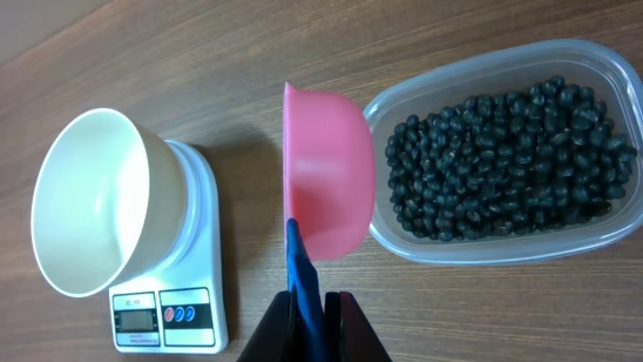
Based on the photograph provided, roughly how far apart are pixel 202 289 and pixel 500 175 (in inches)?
11.01

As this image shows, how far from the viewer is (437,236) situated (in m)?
0.258

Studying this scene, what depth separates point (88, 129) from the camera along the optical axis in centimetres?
36.3

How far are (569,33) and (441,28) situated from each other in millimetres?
93

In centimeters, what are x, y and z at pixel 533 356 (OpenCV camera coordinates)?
(14.3, 11.8, 25.9)

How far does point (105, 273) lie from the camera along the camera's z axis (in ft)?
1.209

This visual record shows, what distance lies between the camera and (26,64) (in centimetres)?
63.5

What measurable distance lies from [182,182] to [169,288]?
4.46 inches

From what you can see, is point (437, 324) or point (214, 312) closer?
point (437, 324)

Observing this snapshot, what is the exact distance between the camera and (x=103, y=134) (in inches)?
14.57

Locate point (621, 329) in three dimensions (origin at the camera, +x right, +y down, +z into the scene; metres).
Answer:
(0.188, 0.093, 0.240)

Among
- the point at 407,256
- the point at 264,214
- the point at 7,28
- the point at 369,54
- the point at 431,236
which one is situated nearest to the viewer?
the point at 407,256

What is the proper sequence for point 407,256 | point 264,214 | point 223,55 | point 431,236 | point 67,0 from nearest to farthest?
1. point 407,256
2. point 431,236
3. point 264,214
4. point 223,55
5. point 67,0

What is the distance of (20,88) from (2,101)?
5.5 cm

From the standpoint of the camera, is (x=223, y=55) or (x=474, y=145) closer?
(x=474, y=145)

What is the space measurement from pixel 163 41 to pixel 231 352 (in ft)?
1.239

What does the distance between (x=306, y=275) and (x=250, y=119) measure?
327 mm

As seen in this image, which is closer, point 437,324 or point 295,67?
point 437,324

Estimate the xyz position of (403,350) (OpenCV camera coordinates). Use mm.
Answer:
(63, 131, 297)

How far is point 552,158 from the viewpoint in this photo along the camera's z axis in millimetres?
218

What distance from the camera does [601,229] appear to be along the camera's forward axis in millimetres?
192

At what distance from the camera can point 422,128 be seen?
0.897 feet

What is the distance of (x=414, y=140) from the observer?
272 mm
